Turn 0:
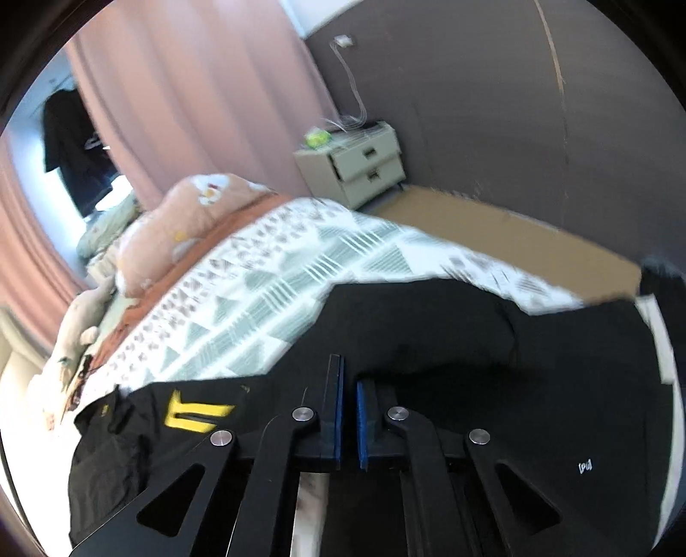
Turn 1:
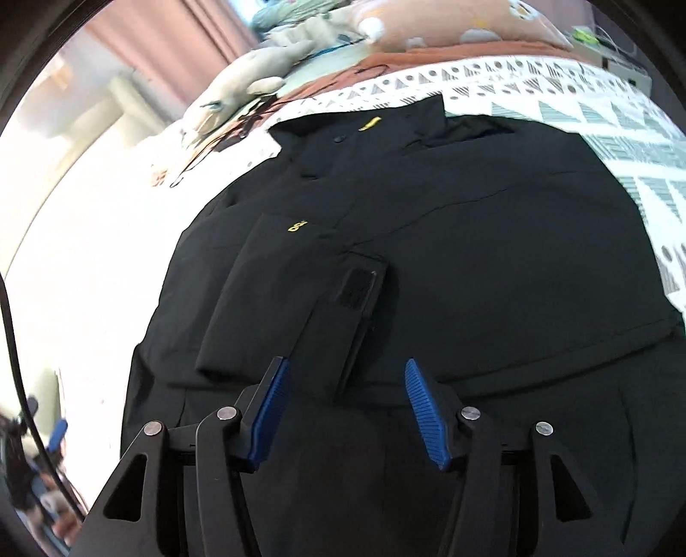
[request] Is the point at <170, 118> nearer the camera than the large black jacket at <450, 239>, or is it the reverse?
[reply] the large black jacket at <450, 239>
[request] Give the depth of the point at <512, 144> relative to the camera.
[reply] 197 mm
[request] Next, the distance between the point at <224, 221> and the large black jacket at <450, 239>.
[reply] 276 mm
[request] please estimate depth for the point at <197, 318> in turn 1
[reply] 245 mm
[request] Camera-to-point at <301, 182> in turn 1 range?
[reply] 283 mm
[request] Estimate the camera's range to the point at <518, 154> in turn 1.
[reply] 189 mm
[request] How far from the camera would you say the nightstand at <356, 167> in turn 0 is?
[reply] 1158 mm
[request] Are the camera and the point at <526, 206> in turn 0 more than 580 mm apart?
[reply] yes
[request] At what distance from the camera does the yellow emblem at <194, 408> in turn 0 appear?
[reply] 312 mm
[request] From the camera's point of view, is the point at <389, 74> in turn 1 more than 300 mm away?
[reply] yes
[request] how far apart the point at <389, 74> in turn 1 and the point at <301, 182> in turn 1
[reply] 348 mm
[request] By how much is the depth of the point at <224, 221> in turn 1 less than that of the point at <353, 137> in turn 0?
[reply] 803 mm
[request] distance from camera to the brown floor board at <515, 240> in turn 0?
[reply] 852 mm
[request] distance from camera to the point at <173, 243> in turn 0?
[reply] 730 mm
